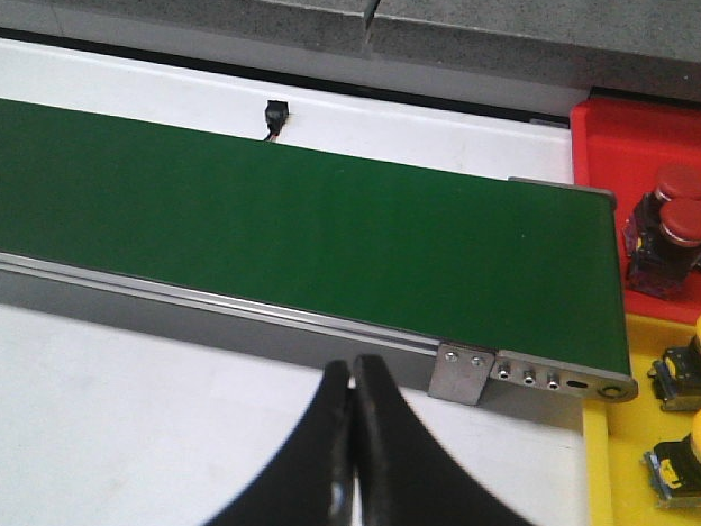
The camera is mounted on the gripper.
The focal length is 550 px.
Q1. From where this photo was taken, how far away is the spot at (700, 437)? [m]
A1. ~0.293 m

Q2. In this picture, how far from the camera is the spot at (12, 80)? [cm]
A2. ~60.5 cm

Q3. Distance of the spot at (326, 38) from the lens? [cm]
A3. ~54.4 cm

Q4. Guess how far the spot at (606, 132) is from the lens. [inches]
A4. ~21.7 in

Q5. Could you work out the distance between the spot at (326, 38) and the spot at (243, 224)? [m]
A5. ~0.256 m

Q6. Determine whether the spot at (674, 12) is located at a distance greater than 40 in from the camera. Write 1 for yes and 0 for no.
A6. 0

